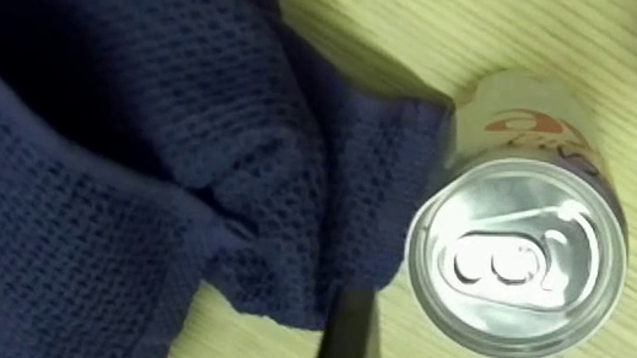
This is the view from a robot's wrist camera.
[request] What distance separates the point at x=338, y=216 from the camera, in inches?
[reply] 12.1 in.
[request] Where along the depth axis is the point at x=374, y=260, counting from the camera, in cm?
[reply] 31.3 cm.
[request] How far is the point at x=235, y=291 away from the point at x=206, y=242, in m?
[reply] 0.026 m.
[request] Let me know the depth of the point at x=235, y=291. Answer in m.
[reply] 0.324 m.
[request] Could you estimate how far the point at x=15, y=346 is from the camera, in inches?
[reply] 11.9 in.
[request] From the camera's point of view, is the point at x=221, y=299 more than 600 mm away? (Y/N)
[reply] N.
